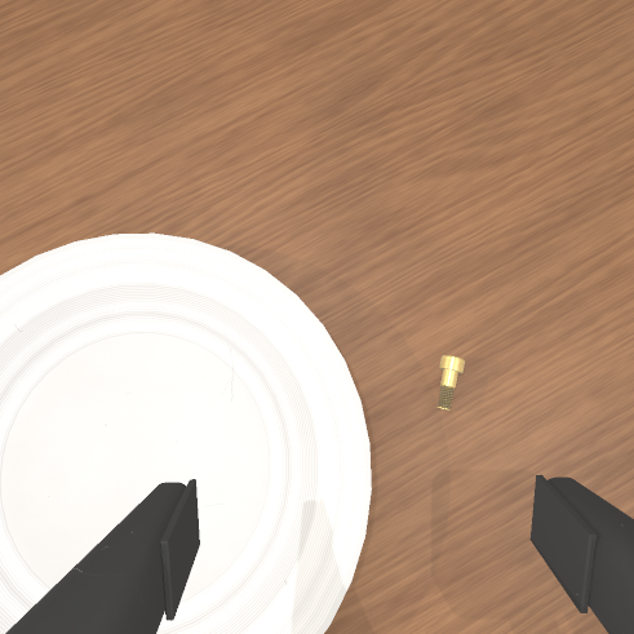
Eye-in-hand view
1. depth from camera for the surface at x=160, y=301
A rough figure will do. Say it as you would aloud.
Twenty-six centimetres.
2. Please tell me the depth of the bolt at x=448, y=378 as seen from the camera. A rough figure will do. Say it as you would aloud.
Twenty-five centimetres.
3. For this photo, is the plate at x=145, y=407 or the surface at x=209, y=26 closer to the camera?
The plate at x=145, y=407.
